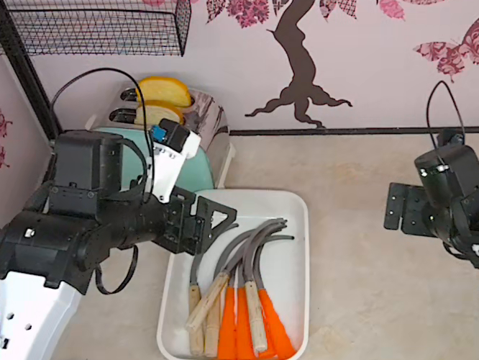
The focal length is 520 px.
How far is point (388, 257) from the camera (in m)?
1.025
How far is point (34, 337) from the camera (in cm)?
42.6
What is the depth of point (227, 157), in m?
1.147
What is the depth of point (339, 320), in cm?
94.7
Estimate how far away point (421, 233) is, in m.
0.711
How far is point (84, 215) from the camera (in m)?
0.517
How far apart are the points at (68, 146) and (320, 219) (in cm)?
66.5
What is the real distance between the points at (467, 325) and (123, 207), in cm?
66.4
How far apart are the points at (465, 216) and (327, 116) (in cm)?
70.6
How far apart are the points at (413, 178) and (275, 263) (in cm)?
37.1
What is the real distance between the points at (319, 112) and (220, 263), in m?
0.447
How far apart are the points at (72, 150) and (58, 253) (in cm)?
10.6
